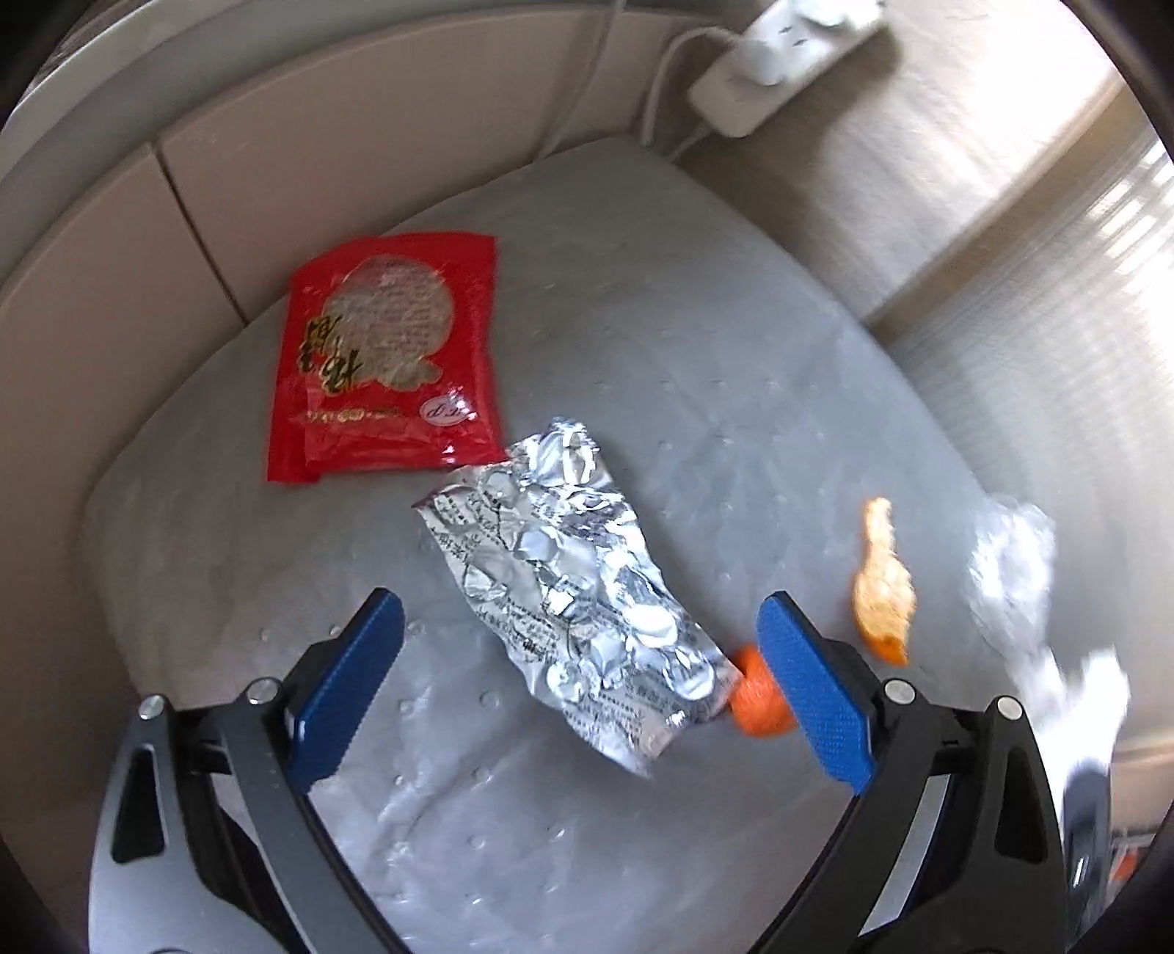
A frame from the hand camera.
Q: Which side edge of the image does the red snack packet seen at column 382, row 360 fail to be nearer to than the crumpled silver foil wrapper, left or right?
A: right
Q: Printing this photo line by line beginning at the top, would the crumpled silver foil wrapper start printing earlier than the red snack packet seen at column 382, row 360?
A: no
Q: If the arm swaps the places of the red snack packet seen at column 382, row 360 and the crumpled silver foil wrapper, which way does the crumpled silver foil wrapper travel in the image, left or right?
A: left
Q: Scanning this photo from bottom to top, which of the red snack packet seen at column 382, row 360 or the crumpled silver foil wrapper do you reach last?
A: the red snack packet
